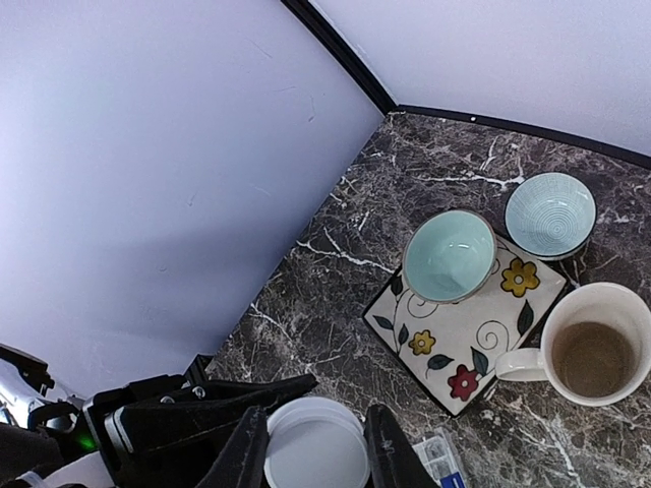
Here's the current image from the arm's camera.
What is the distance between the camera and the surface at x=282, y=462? around 0.079 m
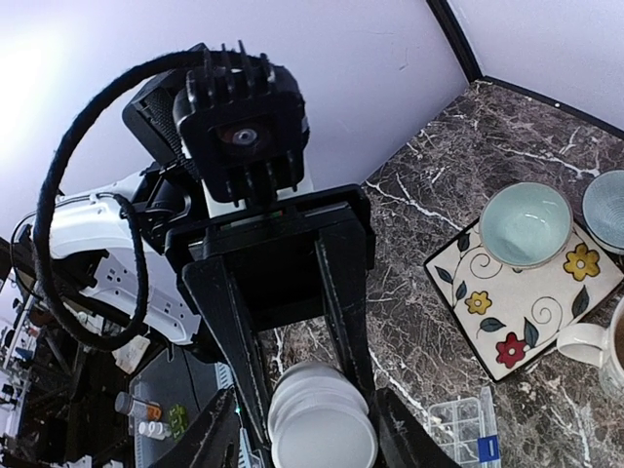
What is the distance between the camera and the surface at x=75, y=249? around 0.308 m
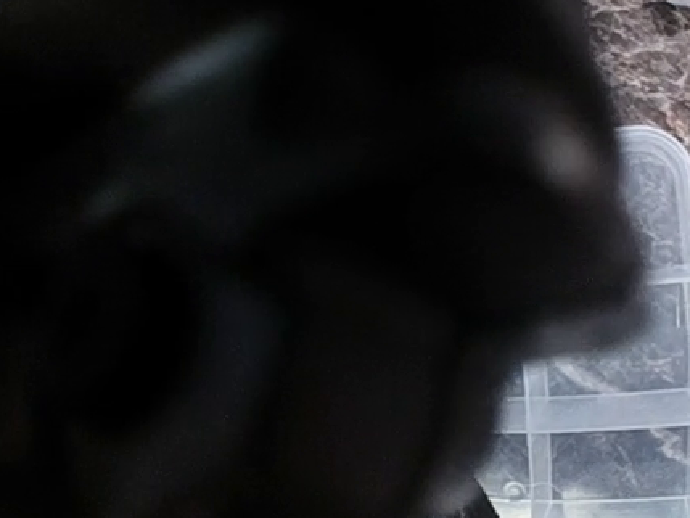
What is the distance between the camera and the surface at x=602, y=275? around 0.102 m
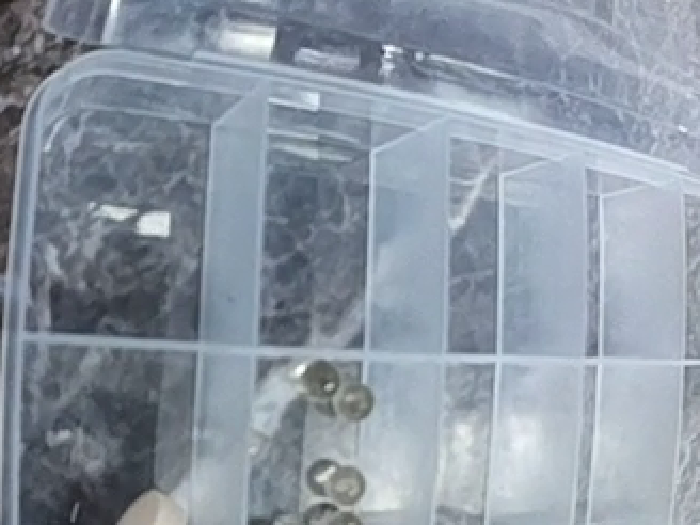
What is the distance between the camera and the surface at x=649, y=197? around 0.137 m
